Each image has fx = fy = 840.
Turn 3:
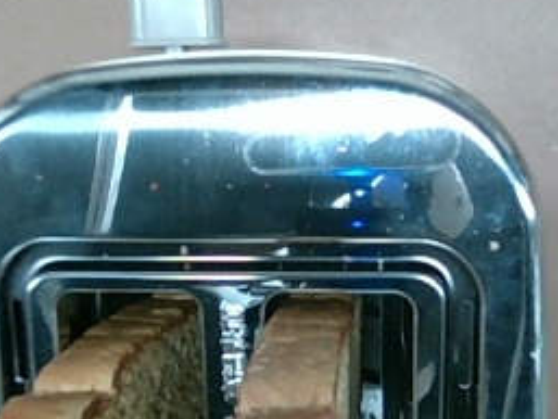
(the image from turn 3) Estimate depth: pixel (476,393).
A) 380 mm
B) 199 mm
B) 199 mm
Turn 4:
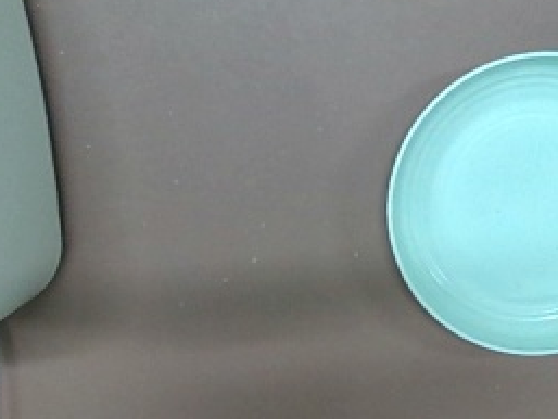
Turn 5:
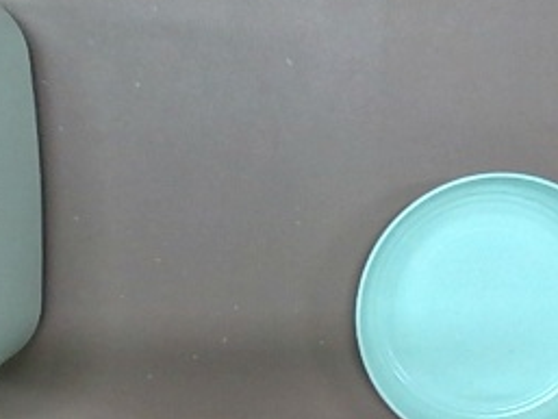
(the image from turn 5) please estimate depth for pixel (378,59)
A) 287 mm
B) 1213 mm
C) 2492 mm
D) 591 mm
D) 591 mm
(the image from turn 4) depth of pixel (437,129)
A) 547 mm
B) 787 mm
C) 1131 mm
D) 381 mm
A) 547 mm
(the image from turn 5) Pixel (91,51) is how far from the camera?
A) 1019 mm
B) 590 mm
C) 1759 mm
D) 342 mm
B) 590 mm
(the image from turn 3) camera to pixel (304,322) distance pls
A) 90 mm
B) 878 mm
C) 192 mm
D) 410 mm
C) 192 mm
